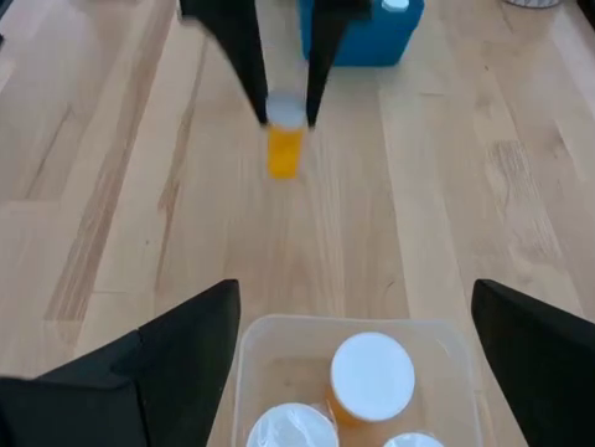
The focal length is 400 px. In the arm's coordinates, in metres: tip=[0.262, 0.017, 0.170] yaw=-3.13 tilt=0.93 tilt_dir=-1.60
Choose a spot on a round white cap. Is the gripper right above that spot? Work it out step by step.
Round white cap: at (373, 379)
Spot straight below the gripper: (327, 382)
Offset right in the image ~ 0.024 m
Offset up in the image ~ 0.002 m
Image right, in the arm's axes = (cos(yaw), sin(yaw)) = (cos(-3.13), sin(-3.13)) = (-1.000, -0.012)
Image up, in the arm's axes = (-sin(yaw), cos(yaw)) = (0.012, -1.000)
Move = offset right * image right + offset up * image up = 0.024 * (-1.000, -0.012) + 0.002 * (0.012, -1.000) = (-0.024, -0.002) m
Target = tip + move = (0.262, 0.017) + (-0.024, -0.002) = (0.238, 0.015) m
Length of the move = sqrt((-0.024)**2 + (-0.002)**2) = 0.024 m
Lined up (within 0.02 m)? 0.024 >= 0.02, so no
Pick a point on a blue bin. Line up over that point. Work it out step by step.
Blue bin: at (377, 37)
Spot straight below the gripper: (327, 382)
Offset right in the image ~ 0.058 m
Offset up in the image ~ 0.341 m
Image right, in the arm's axes = (cos(yaw), sin(yaw)) = (cos(-3.13), sin(-3.13)) = (-1.000, -0.012)
Image up, in the arm's axes = (-sin(yaw), cos(yaw)) = (0.012, -1.000)
Move = offset right * image right + offset up * image up = 0.058 * (-1.000, -0.012) + 0.341 * (0.012, -1.000) = (-0.054, -0.342) m
Target = tip + move = (0.262, 0.017) + (-0.054, -0.342) = (0.208, -0.325) m
Length of the move = sqrt((-0.054)**2 + (-0.342)**2) = 0.346 m
Lined up already (within 0.02 m)? 0.346 >= 0.02, so no
